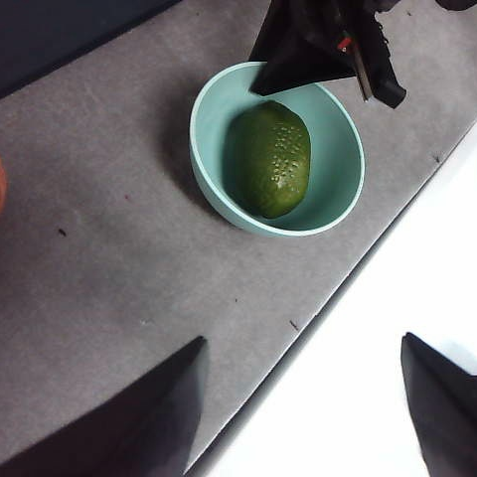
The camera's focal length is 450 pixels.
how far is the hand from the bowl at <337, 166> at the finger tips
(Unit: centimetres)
The gap from the gripper tips to the bowl at <337, 166> is around 22.1 cm.
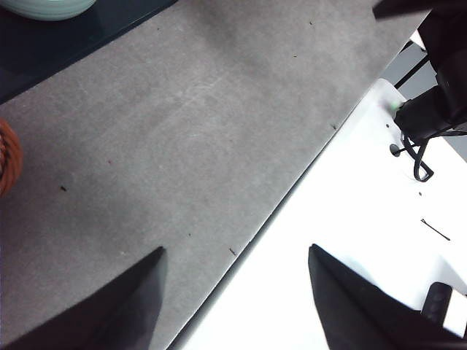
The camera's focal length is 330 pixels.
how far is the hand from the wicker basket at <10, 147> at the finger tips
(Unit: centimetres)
The gap from the gripper tips to the wicker basket at <10, 147> is around 17.9 cm.
